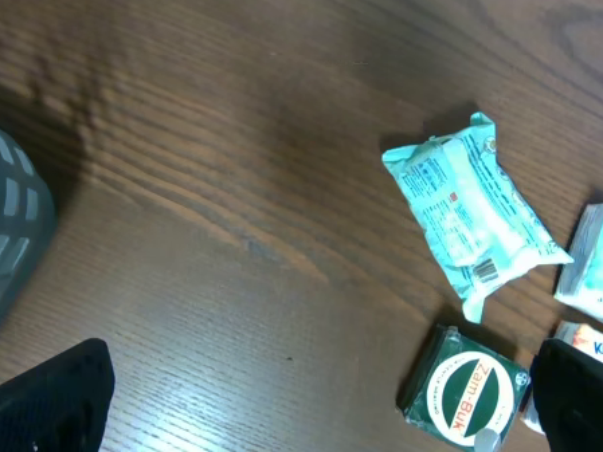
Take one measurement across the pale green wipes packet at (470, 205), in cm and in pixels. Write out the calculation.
Actual span: about 10.1 cm
Endpoints: (432, 138), (512, 277)
Span in pixels = sqrt((512 - 432)^2 + (277 - 138)^2) = 160 px
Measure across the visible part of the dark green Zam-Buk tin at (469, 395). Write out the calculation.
Actual span: about 6.5 cm
Endpoints: (416, 367), (513, 418)
Span in pixels = sqrt((513 - 416)^2 + (418 - 367)^2) = 110 px
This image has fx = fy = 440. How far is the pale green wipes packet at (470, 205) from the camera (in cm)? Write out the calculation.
Distance = focal length * actual span / span in pixels = 440 * 10.1 / 160 = 27.8 cm
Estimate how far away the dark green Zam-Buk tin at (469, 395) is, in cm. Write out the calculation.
Distance = focal length * actual span / span in pixels = 440 * 6.5 / 110 = 26.0 cm
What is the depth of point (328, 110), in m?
0.31
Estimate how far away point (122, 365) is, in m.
0.27
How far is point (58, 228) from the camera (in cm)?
28.2
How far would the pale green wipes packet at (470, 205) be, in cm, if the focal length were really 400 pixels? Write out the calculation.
Distance = focal length * actual span / span in pixels = 400 * 10.1 / 160 = 25.2 cm
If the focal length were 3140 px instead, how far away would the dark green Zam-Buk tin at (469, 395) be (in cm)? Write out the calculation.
Distance = focal length * actual span / span in pixels = 3140 * 6.5 / 110 = 185.5 cm
